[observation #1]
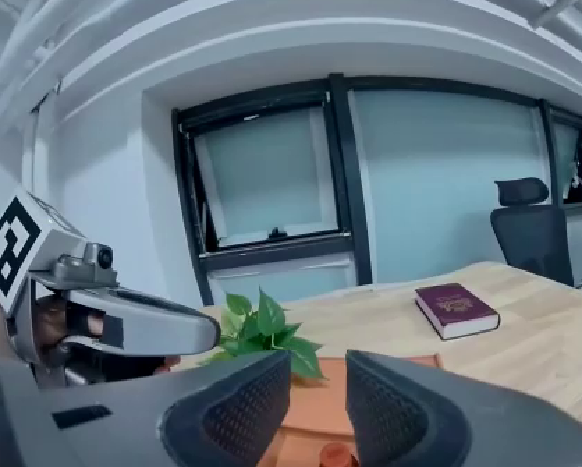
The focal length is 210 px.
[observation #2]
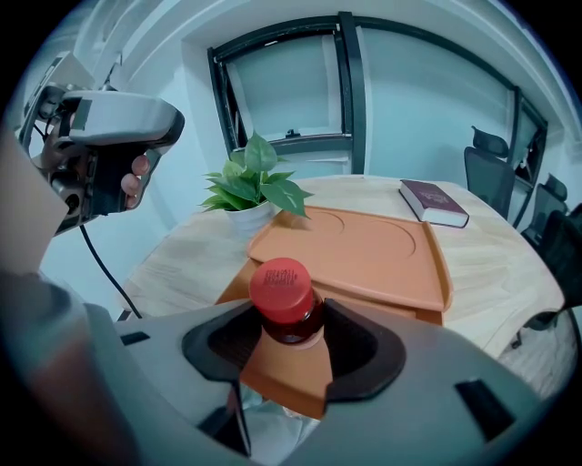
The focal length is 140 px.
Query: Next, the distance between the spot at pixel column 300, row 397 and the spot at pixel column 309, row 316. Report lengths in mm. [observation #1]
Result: Roughly 398 millimetres
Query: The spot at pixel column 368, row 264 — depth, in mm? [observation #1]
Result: Roughly 1048 millimetres
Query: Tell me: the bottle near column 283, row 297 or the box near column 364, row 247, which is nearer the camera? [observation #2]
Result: The bottle
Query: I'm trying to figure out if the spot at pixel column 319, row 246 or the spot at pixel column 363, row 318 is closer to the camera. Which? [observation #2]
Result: The spot at pixel column 363, row 318
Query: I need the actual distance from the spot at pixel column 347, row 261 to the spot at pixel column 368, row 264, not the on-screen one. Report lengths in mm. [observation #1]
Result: Roughly 129 millimetres
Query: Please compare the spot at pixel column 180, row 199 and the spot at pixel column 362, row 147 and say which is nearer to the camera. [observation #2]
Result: The spot at pixel column 362, row 147
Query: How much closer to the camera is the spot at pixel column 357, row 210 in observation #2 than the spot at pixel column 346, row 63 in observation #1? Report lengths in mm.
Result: 523 millimetres
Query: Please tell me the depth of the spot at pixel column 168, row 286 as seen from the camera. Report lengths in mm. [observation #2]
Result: Roughly 232 millimetres
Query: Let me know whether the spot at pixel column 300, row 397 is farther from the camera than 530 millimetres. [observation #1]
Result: No
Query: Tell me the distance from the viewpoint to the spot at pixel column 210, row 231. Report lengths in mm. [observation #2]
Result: Roughly 382 millimetres
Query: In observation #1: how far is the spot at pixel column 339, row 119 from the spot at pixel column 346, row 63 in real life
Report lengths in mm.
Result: Roughly 293 millimetres
